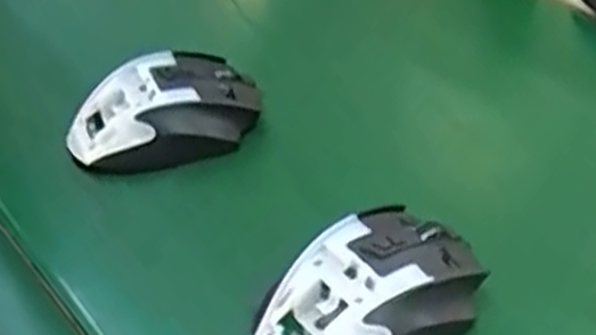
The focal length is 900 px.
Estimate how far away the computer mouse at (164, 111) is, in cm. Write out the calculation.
Endpoints: (65, 141), (260, 93)
Actual size: about 12.0 cm
Apparent size = sqrt((260 - 65)^2 + (141 - 93)^2) = 201 px
Depth = focal length * actual size / apparent size = 900 * 12.0 / 201 = 53.7 cm
